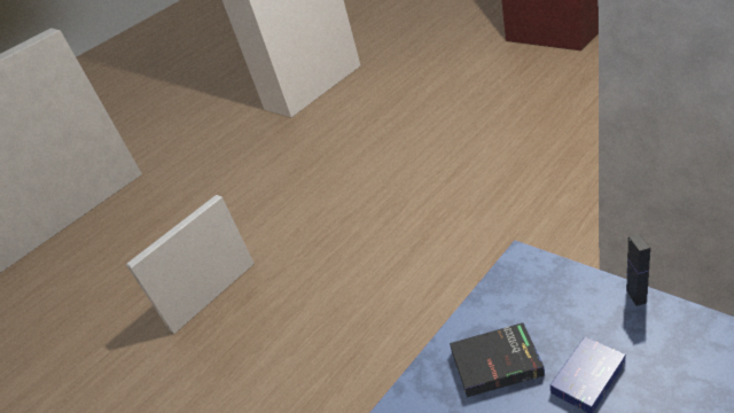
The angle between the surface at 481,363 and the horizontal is 0 degrees.
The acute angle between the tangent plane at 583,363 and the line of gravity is 90 degrees.
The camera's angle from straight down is 52 degrees.
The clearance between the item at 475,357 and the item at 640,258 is 0.16 m.
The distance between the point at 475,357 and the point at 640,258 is 0.25 m.
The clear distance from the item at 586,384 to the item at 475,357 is 0.02 m.
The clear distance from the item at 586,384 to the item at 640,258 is 0.09 m.
